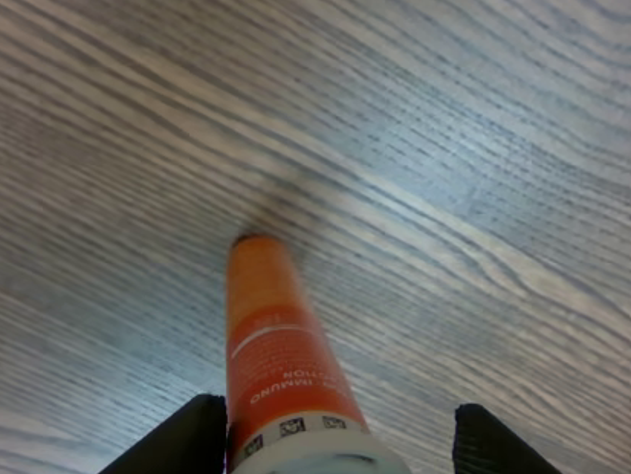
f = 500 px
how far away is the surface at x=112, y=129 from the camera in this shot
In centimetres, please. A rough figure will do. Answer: 19 centimetres.
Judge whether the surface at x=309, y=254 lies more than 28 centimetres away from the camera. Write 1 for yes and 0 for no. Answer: 0
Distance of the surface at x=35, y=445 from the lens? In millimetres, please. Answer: 217 millimetres.
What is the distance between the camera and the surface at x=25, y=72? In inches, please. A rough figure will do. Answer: 7 inches.
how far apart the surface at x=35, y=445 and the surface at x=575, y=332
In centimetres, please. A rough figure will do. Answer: 24 centimetres.
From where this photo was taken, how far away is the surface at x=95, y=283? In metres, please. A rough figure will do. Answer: 0.20 metres.
